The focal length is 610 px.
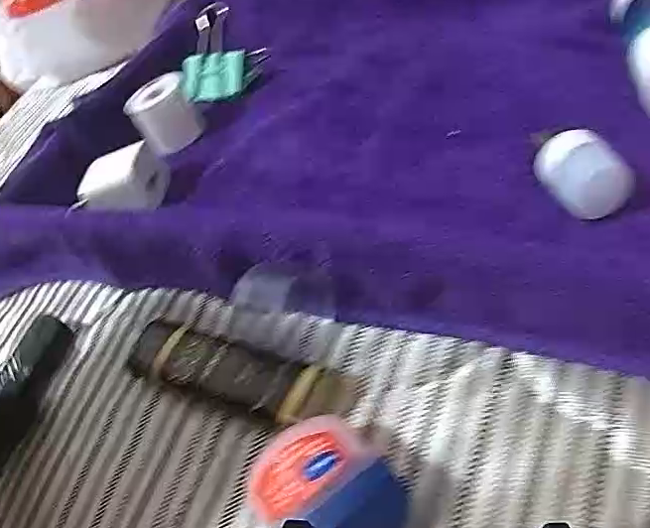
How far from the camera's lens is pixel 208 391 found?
0.181 metres

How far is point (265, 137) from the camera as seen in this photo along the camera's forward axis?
278 mm

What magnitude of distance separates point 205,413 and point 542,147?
0.496ft

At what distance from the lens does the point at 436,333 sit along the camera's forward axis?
176 millimetres

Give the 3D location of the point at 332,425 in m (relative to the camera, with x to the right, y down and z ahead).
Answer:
(0.002, 0.041, 0.152)

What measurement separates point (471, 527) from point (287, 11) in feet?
1.012

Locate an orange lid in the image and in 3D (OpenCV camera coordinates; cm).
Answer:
(295, 469), at (-0.8, 5.0, 14.4)

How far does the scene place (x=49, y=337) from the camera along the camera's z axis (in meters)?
0.230

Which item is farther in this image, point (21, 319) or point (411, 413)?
point (21, 319)

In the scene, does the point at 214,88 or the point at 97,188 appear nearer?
the point at 97,188

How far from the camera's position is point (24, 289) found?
0.282 metres

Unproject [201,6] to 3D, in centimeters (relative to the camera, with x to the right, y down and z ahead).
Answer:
(-8.2, -16.6, 36.3)

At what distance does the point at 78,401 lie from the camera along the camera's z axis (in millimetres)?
215

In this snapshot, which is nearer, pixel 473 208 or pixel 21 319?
pixel 473 208

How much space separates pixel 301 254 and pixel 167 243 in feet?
0.185

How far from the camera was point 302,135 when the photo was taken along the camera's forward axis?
26.9 cm

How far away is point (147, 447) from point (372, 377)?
0.078 meters

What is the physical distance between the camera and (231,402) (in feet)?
0.579
